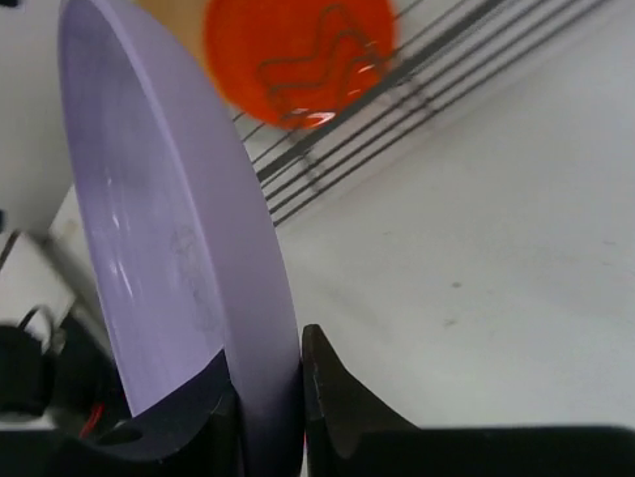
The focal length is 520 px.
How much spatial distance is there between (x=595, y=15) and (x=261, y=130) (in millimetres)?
281

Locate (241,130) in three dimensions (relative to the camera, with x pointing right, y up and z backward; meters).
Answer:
(-0.075, 0.106, -0.512)

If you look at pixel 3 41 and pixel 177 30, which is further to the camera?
pixel 3 41

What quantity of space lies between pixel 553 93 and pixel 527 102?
1.7 centimetres

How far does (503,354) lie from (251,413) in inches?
10.99

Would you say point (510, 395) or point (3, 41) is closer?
point (510, 395)

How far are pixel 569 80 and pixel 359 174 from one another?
0.164 meters

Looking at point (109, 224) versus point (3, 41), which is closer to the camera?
point (109, 224)

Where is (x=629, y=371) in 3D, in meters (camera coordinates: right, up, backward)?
(0.179, -0.077, -0.297)

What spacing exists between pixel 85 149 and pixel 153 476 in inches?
8.64

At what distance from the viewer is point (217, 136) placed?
103mm

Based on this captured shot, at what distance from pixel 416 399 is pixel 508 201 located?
151 millimetres

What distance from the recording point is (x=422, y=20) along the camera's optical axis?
430 millimetres

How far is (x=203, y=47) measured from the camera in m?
0.417

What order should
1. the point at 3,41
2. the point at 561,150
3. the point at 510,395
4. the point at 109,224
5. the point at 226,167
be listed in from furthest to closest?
the point at 3,41
the point at 561,150
the point at 510,395
the point at 109,224
the point at 226,167

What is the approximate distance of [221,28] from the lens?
393 millimetres

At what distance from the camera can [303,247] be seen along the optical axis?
0.447 m

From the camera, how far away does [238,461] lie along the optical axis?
9.1 cm

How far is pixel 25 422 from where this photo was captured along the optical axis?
468 mm

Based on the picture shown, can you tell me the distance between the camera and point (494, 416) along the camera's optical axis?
12.92 inches

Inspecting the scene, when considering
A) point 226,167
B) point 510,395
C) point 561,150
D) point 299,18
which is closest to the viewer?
point 226,167

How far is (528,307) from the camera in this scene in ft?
1.101

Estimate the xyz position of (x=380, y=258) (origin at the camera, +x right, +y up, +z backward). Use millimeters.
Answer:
(49, -16, -404)
